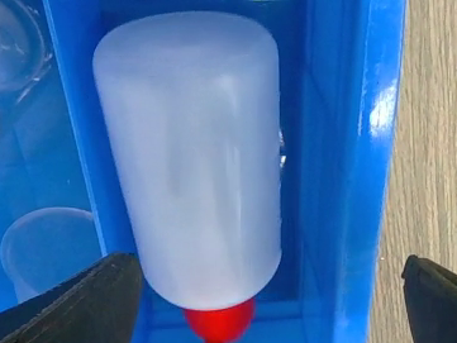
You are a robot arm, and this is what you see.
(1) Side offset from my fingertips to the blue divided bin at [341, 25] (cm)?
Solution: right by 2.0 cm
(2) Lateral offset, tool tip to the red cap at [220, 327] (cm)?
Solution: left by 2.2 cm
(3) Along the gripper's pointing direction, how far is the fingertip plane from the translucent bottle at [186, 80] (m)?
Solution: about 0.031 m
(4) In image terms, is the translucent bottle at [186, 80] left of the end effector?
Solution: yes
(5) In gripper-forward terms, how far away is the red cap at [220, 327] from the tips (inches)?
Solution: about 0.3 in
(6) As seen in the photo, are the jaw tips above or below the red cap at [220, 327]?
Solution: above
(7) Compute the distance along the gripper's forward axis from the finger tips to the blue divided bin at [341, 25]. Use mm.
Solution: about 45 mm
